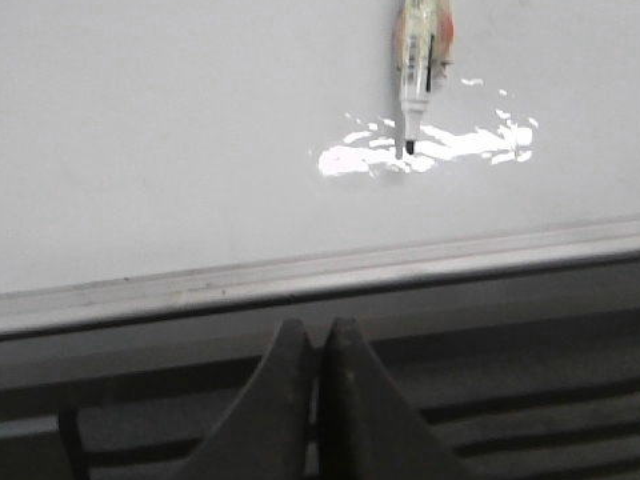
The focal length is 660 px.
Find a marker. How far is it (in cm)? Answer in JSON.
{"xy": [424, 27], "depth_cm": 31.8}
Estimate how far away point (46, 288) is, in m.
0.331
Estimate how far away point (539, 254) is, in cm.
34.0
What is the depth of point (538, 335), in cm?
41.9
